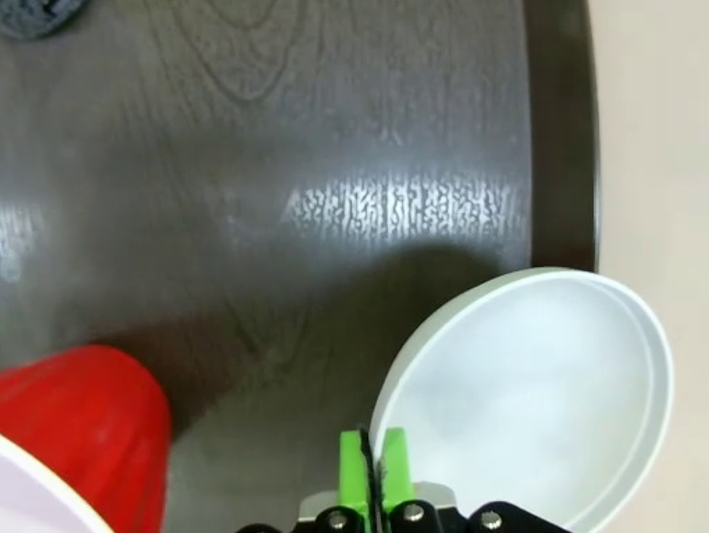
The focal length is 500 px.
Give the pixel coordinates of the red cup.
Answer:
(63, 429)

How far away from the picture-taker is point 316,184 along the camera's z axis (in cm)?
19.2

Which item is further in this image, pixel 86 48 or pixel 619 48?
pixel 619 48

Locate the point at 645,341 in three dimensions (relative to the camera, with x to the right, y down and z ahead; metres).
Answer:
(0.100, 0.026, 0.152)

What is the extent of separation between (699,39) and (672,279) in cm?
14.6

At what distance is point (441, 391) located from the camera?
0.527 ft

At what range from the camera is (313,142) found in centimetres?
18.8

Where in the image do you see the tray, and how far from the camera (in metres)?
(259, 131), 0.182 metres

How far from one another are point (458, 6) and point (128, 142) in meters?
0.145

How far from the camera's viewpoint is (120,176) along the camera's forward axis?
0.174m

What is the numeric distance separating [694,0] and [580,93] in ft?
0.415

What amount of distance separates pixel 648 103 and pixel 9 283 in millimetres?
315

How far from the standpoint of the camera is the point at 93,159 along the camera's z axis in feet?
0.559

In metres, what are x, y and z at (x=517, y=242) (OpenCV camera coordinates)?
(0.074, -0.011, 0.219)

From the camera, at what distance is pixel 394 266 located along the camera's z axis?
0.682ft

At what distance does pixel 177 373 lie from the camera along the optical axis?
0.641ft

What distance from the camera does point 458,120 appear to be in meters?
0.202
